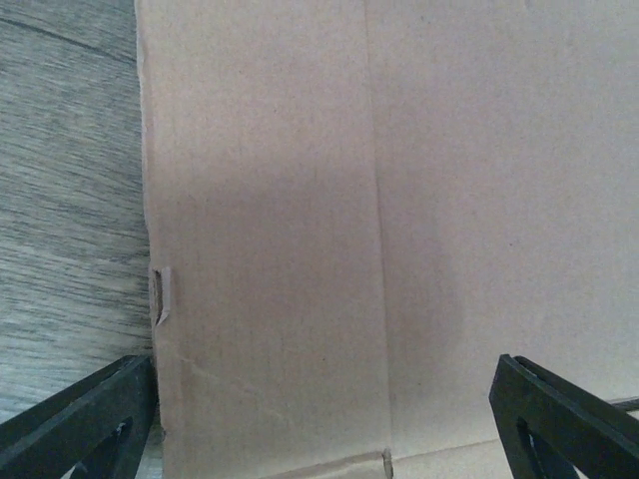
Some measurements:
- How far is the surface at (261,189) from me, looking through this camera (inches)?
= 4.1
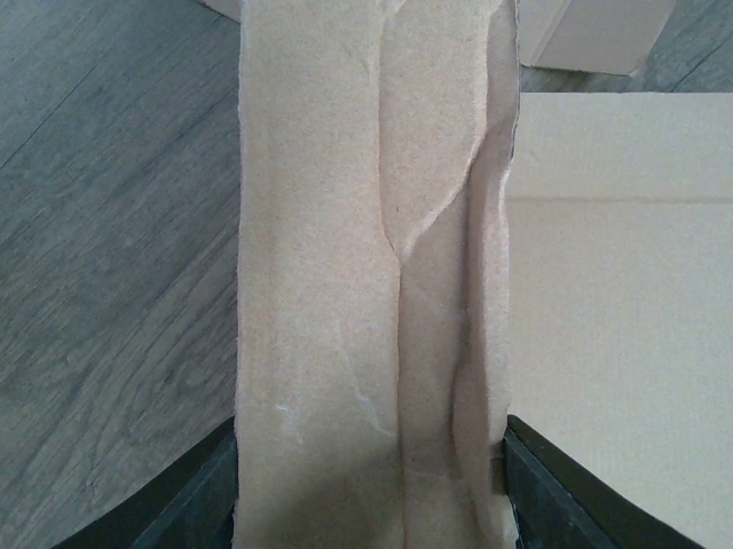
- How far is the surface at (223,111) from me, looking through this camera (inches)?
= 11.0
